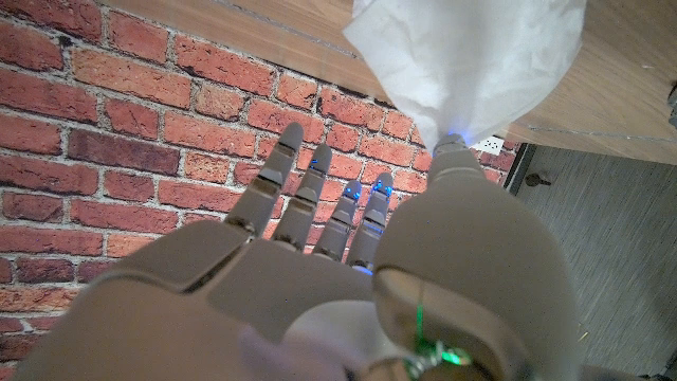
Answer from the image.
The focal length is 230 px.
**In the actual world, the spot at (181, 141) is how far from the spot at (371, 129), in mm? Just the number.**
447

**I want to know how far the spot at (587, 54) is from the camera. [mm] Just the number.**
160

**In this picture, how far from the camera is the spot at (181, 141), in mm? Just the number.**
501

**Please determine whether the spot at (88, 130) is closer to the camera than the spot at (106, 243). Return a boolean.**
true

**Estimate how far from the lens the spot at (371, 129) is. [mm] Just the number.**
634

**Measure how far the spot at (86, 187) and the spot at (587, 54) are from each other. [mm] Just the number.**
759

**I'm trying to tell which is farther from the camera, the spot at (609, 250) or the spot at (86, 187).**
spot at (609, 250)

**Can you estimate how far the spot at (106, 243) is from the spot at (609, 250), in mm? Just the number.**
2199

